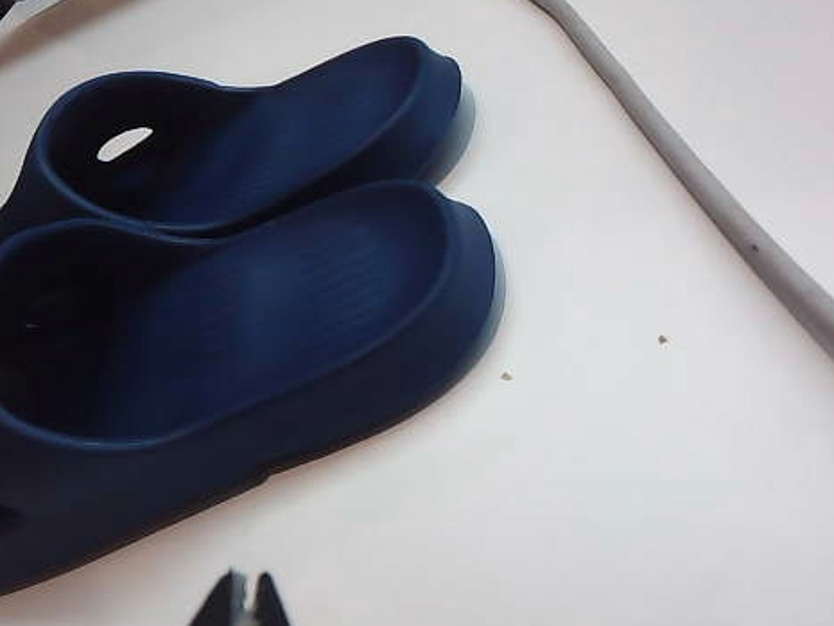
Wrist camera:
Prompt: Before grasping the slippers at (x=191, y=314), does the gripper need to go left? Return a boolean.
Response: True

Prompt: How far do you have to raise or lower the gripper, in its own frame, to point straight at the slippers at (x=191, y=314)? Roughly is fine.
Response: Down 0.08 m

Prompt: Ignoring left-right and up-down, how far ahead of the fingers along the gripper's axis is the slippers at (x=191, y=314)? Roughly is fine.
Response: 0.18 m

